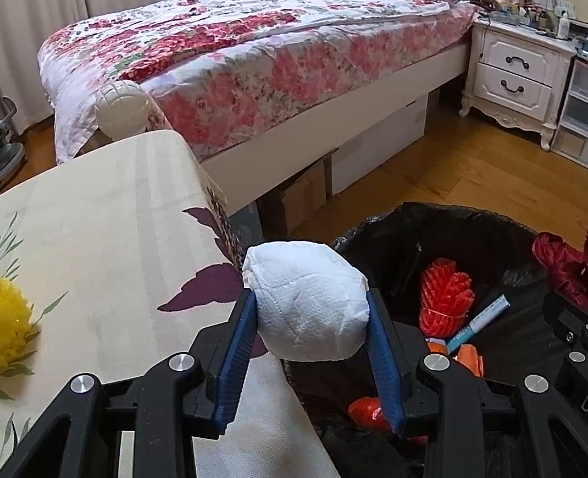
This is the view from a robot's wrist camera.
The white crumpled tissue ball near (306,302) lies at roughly 0.110 metres from the camera.
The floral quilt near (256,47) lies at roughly 0.624 metres from the camera.
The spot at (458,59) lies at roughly 1.309 metres from the camera.
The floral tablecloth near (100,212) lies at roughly 0.229 metres from the camera.
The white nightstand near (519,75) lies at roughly 1.203 metres from the camera.
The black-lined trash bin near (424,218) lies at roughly 0.300 metres from the camera.
